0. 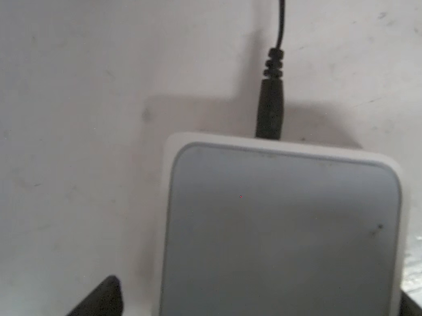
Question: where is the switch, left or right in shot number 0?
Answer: Right.

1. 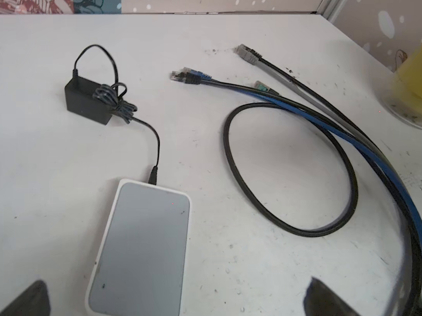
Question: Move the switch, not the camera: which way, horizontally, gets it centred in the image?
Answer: Right.

